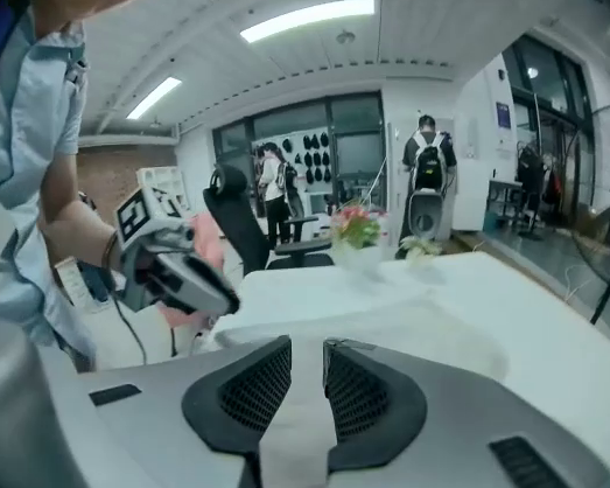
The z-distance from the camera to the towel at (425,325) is 224 mm.
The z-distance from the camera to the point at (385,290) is 324 mm.
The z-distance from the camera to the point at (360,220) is 355 mm.
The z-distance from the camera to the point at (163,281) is 174 mm.
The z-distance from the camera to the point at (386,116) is 2277 mm.
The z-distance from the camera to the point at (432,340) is 196 mm.
